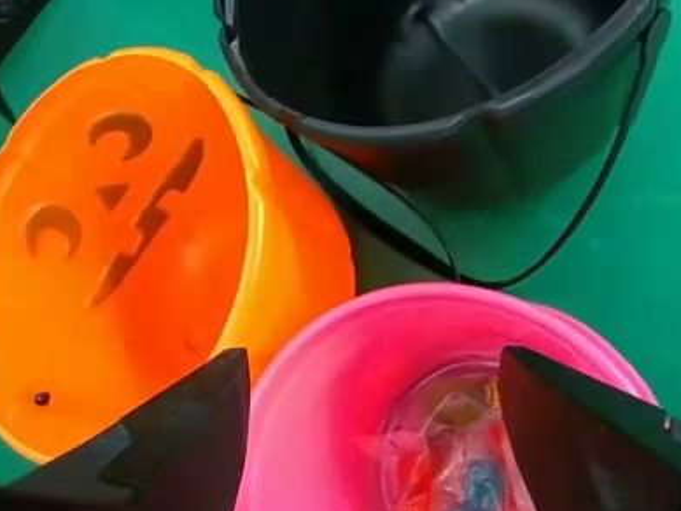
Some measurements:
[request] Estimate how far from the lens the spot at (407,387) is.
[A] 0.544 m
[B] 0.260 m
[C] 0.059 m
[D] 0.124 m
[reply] B
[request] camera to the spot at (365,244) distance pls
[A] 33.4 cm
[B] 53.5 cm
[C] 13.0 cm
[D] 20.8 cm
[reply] A
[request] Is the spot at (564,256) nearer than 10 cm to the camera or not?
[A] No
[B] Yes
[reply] A
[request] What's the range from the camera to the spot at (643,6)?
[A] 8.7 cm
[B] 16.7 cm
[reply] B
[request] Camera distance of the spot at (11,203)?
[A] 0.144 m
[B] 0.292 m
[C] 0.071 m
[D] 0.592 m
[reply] B
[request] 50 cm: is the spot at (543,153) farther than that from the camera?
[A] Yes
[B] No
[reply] B
